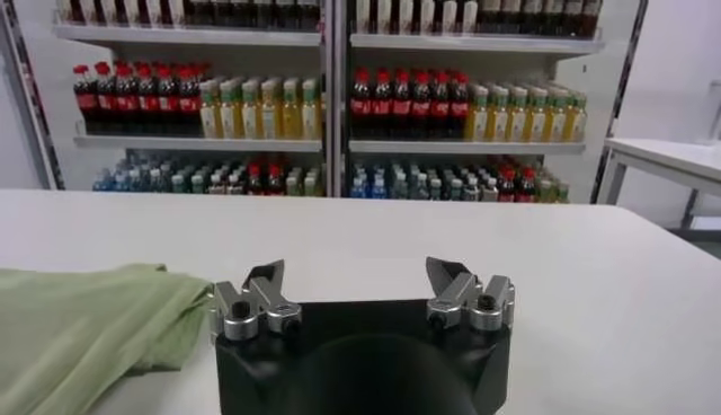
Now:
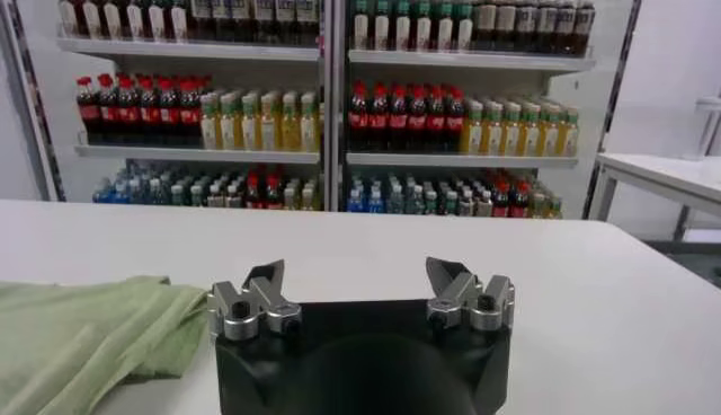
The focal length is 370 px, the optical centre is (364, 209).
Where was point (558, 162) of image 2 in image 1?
[565, 148]
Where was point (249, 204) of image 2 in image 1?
[250, 193]
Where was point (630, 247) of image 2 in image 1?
[646, 231]
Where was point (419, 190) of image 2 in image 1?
[423, 177]
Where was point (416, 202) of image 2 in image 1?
[420, 190]
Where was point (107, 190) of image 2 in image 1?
[107, 180]
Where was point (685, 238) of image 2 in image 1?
[693, 225]
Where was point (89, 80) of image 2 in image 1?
[86, 69]
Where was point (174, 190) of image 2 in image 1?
[174, 180]
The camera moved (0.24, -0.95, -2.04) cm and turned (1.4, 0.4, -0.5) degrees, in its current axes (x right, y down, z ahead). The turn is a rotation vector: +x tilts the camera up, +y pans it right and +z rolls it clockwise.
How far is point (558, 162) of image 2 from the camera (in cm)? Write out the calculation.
Same point in image 1: (565, 148)
Lens distortion: small
Corrected for the turn = (565, 148) rotated by (-1.4, -0.4, 0.5) degrees = (561, 159)
Parallax in x = 561 − 558 = 3 px, too small to triangulate
Estimated depth ≈ 134.6 cm
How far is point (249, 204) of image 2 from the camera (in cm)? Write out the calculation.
Same point in image 1: (250, 193)
Lens distortion: small
Corrected for the turn = (250, 193) rotated by (-1.4, -0.4, 0.5) degrees = (247, 201)
Parallax in y = 201 − 204 = -3 px, too small to triangulate
Estimated depth ≈ 140.5 cm
